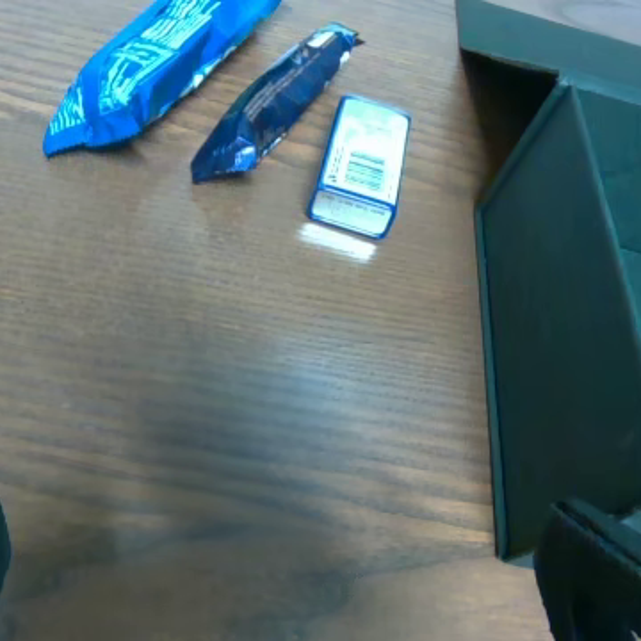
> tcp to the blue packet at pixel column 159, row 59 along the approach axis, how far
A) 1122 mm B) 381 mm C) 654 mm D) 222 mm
D) 222 mm
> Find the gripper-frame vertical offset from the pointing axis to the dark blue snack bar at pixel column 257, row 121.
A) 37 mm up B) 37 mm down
A) 37 mm up
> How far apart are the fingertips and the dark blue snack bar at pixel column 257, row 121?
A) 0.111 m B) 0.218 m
B) 0.218 m
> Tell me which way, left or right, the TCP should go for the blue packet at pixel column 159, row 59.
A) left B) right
A) left
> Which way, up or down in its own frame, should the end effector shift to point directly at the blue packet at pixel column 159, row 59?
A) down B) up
B) up
